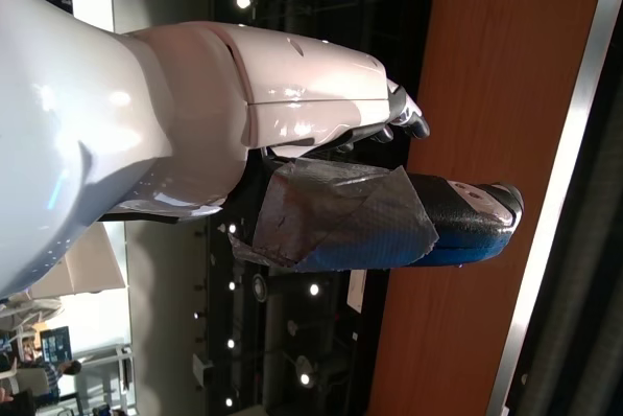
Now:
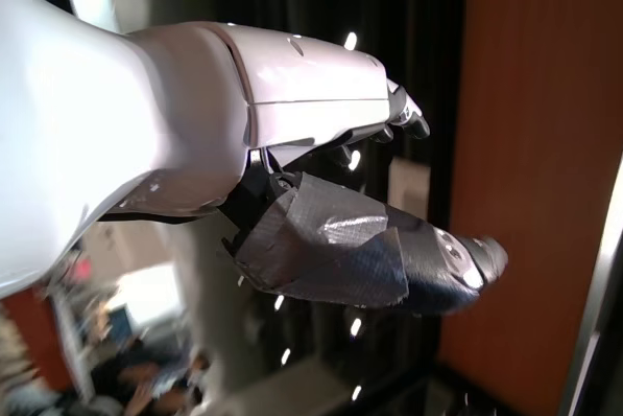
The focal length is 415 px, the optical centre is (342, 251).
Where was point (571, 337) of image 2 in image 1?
[483, 406]
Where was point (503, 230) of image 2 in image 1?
[433, 297]
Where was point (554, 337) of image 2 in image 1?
[469, 405]
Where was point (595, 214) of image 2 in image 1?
[508, 292]
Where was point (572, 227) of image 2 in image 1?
[489, 301]
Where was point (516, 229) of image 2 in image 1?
[443, 297]
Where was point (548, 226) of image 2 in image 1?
[470, 297]
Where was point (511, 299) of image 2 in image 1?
[435, 364]
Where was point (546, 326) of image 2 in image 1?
[463, 394]
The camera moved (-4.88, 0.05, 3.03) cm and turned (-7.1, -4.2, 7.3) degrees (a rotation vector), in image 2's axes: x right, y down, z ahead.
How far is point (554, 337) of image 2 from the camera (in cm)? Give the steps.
Same point in image 1: (469, 405)
Lens distortion: small
Without the rotation = (469, 405) rotated by (7.1, 4.2, -7.3) degrees = (513, 333)
Shift in x = 513 - 554 = -41 px
Pixels from centre = 513 - 342 = 171 px
Depth = (focal length * move right - pixels from centre * move ahead) / shift = (415 * (-4.88) - 171 * 3.03) / (-41) = (-2025.2 - 518.13) / (-41) = -2543.33 / (-41) = 62.0 cm
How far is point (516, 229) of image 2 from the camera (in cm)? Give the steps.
Same point in image 1: (443, 297)
Lens distortion: small
Without the rotation = (443, 297) rotated by (7.1, 4.2, -7.3) degrees = (477, 231)
Shift in x = 477 - 516 = -39 px
Pixels from centre = 477 - 342 = 135 px
Depth = (focal length * move right - pixels from centre * move ahead) / shift = (415 * (-4.88) - 135 * 3.03) / (-39) = (-2025.2 - 409.05) / (-39) = -2434.25 / (-39) = 62.4 cm
